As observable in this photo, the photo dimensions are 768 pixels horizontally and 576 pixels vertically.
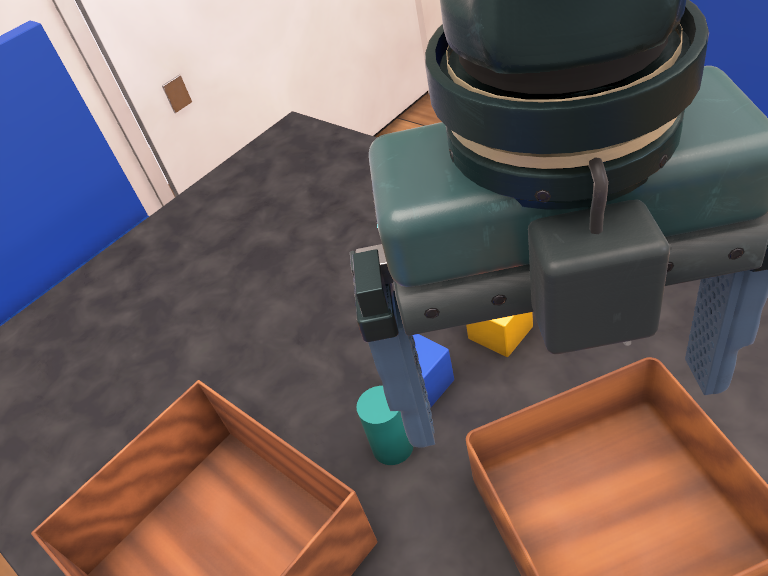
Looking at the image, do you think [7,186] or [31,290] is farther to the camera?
[31,290]

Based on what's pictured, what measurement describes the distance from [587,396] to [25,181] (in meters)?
1.127

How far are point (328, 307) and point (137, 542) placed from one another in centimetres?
31.6

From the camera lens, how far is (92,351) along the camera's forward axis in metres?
0.819

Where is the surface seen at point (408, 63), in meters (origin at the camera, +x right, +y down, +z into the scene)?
(0.087, -0.794, 2.408)

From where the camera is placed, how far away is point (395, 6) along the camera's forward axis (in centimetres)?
225.4

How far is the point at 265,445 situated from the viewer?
2.011 ft

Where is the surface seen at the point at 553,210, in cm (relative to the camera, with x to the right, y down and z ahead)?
(4.6, -2.1, 18.3)

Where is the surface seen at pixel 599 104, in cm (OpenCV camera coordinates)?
(4.7, -4.0, 15.0)

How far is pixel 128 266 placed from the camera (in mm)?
922

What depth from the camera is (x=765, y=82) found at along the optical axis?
1.037 m

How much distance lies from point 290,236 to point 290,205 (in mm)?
68

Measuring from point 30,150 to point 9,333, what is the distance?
0.527 meters

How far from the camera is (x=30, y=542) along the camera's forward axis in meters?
0.650

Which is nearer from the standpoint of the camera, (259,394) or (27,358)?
(259,394)

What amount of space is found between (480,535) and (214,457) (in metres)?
0.271

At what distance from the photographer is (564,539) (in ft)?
1.813

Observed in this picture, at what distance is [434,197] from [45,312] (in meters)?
0.838

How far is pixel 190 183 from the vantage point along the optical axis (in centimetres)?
188.5

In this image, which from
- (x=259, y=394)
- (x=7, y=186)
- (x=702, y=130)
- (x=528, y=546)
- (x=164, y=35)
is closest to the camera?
(x=702, y=130)

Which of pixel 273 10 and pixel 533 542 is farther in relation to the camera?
pixel 273 10

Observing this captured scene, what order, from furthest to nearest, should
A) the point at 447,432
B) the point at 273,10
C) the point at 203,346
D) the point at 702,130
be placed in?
1. the point at 273,10
2. the point at 203,346
3. the point at 447,432
4. the point at 702,130

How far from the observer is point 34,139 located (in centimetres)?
125.6
